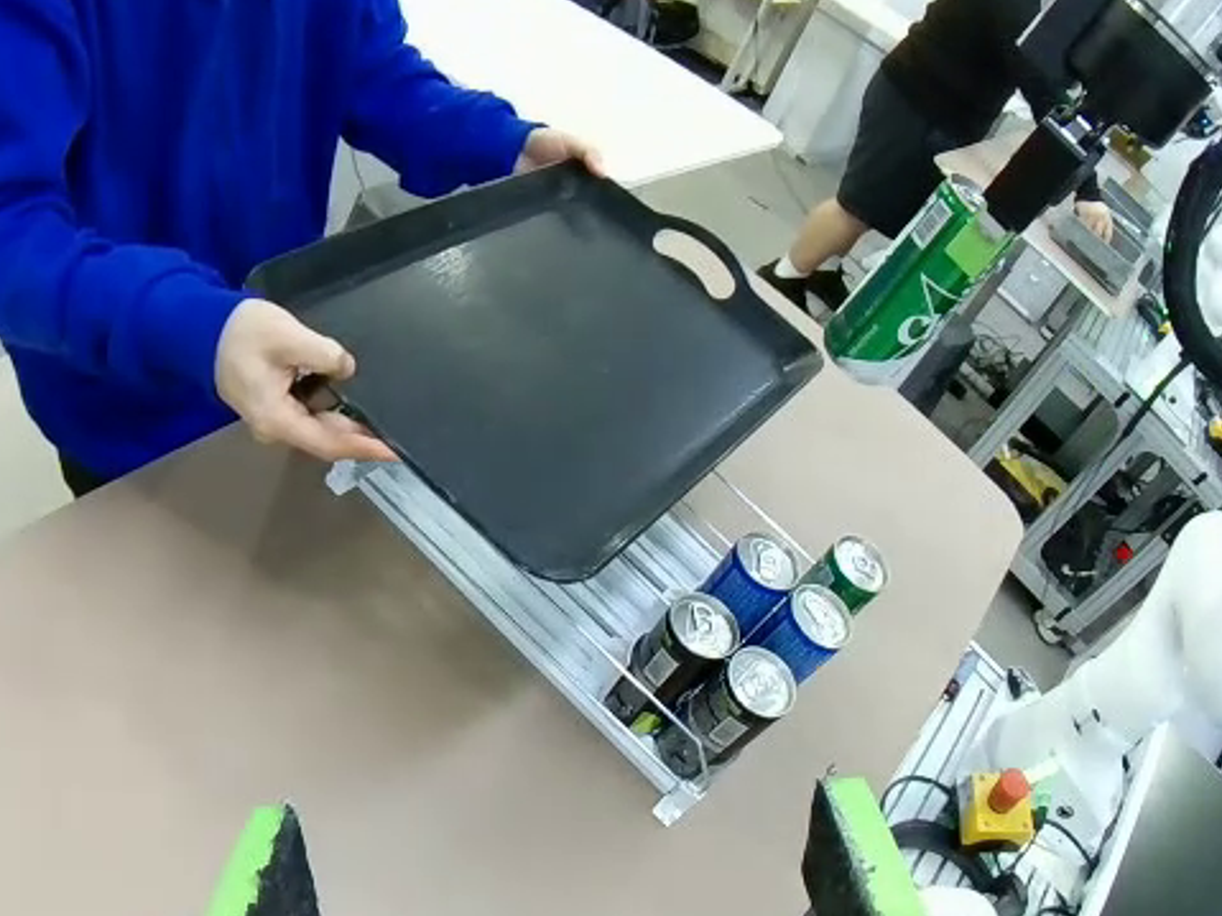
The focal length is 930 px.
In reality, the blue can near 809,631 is 5.2 cm wide.
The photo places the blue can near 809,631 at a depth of 60.7 cm.
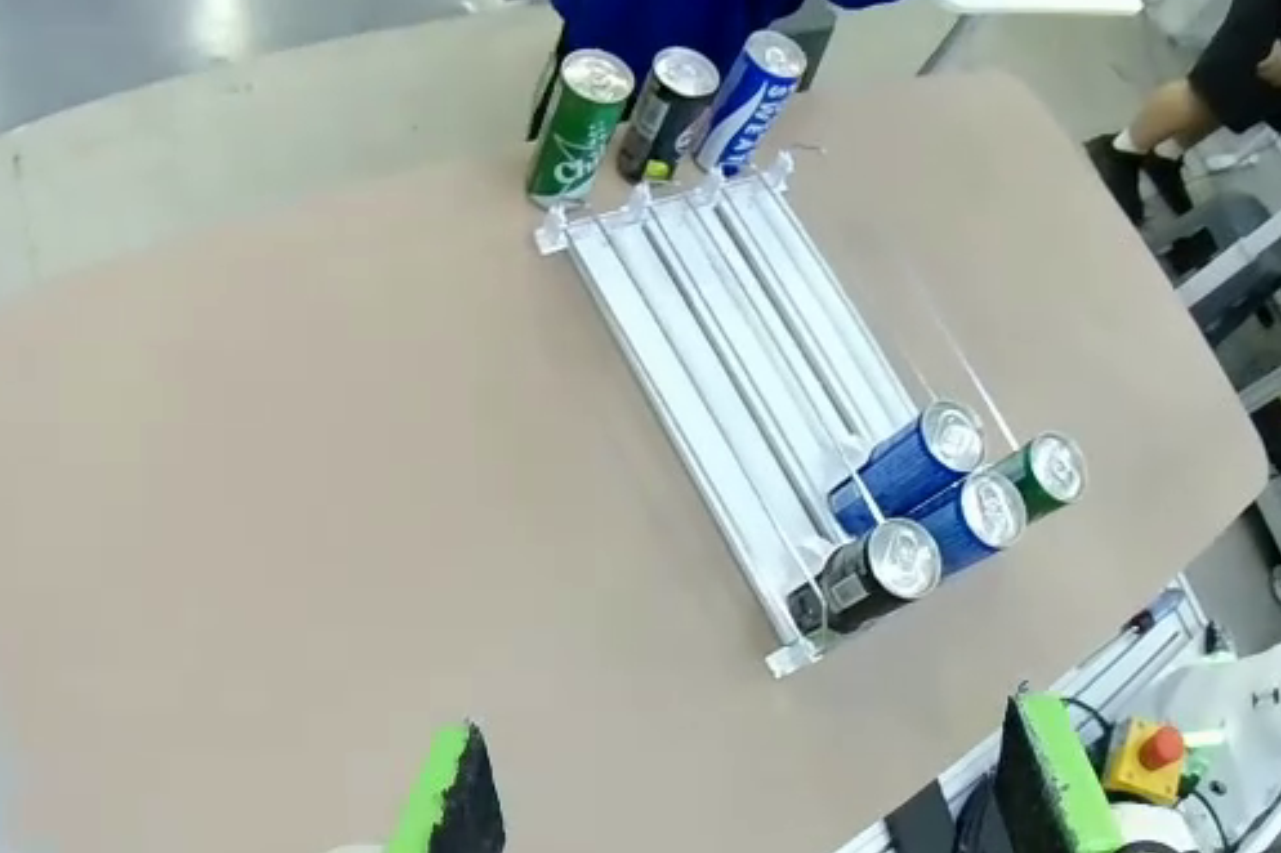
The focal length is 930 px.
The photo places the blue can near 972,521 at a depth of 56.7 cm.
